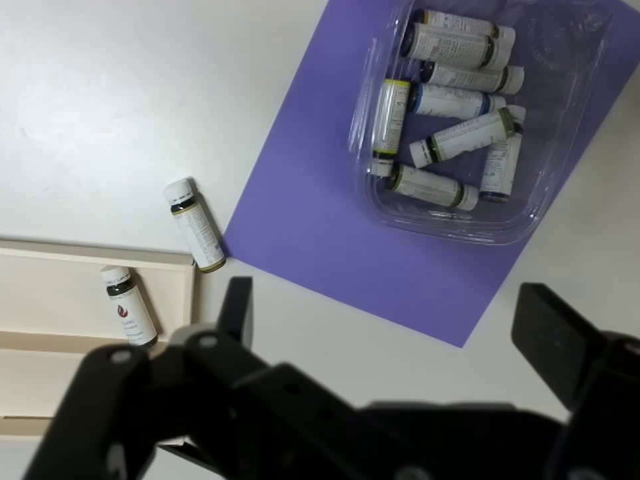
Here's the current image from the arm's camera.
**Question:** Estimate how far from the lens the spot at pixel (600, 101) is.
**Answer:** About 17.1 in

**Question:** Which is farther away in this picture, the spot at pixel (43, 451) or the spot at pixel (41, 148)?
**Answer:** The spot at pixel (41, 148)

**Question:** Kindly provide the distance between the spot at pixel (81, 299) and the spot at pixel (277, 68).
**Answer:** About 10.3 in

**Question:** Find the depth of the spot at pixel (277, 68).
**Answer:** About 15.3 in

**Question:** Need depth of the spot at pixel (143, 110) from the camera.
**Answer:** About 15.1 in

